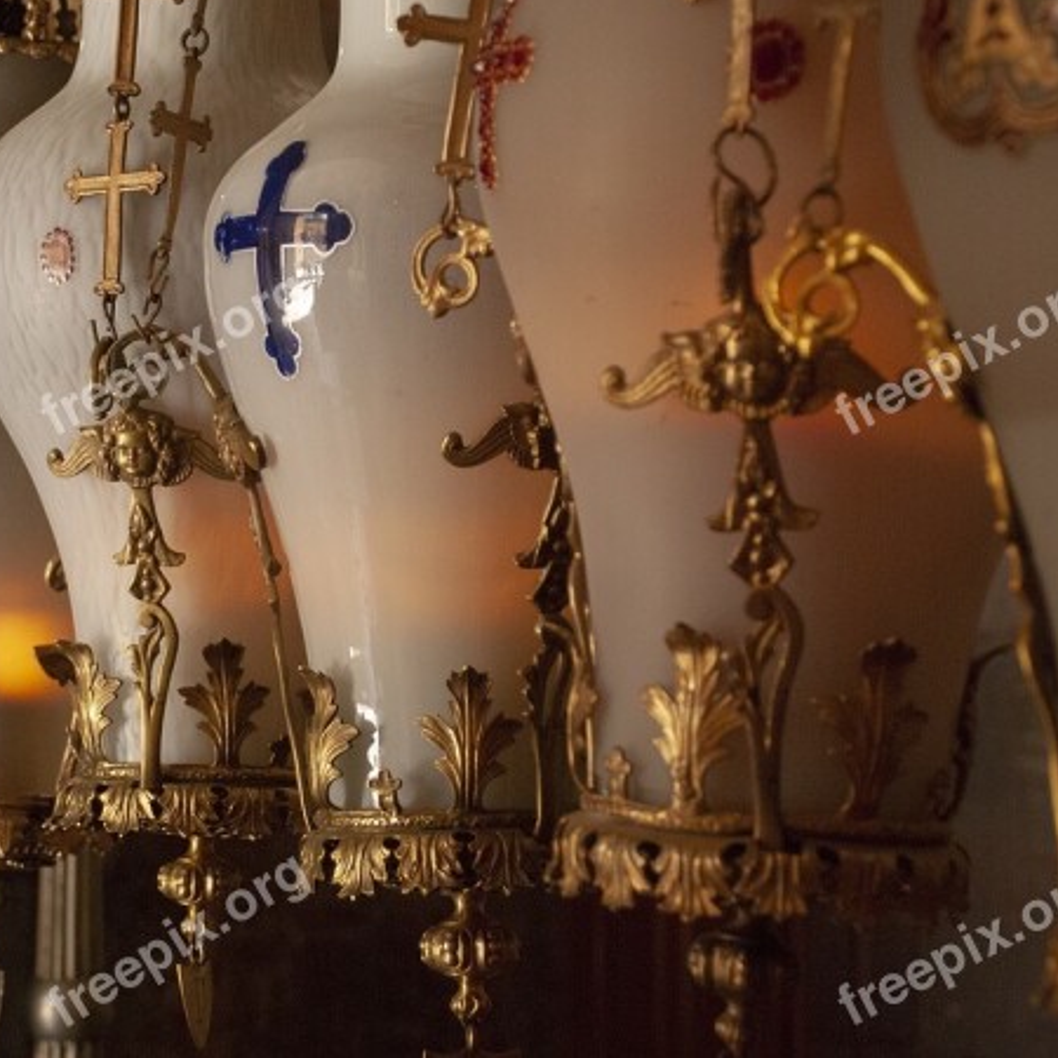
The blue enamel cross at (273, 245), length end to end?
A) 0.1 ft
B) 0.3 ft
C) 0.2 ft
D) 0.4 ft
B)
Find the real distance, not the image one, between the blue enamel cross at (273, 245) and the white glass lamp vessel at (64, 252).
A) 1.2 ft
B) 0.6 ft
C) 2.5 ft
D) 0.3 ft
B)
